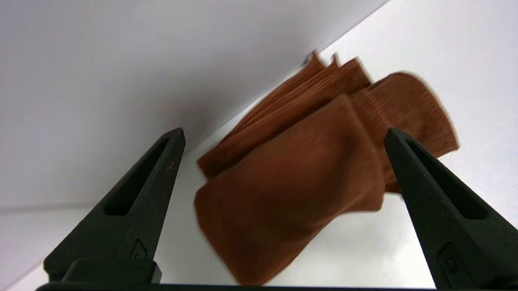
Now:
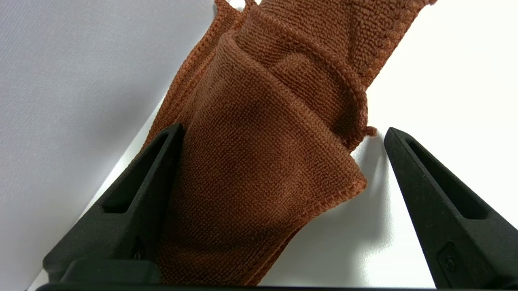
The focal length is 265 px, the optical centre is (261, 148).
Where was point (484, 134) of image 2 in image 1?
hidden
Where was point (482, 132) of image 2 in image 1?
hidden
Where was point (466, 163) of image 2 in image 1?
hidden
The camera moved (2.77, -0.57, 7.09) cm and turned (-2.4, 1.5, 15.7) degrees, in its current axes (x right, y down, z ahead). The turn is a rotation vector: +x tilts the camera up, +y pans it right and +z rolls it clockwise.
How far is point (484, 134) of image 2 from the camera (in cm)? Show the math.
In image 1: hidden, so can't triangulate
Depth ≈ 14.0 cm
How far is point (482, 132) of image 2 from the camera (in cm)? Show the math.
In image 1: hidden, so can't triangulate
Depth ≈ 14.0 cm
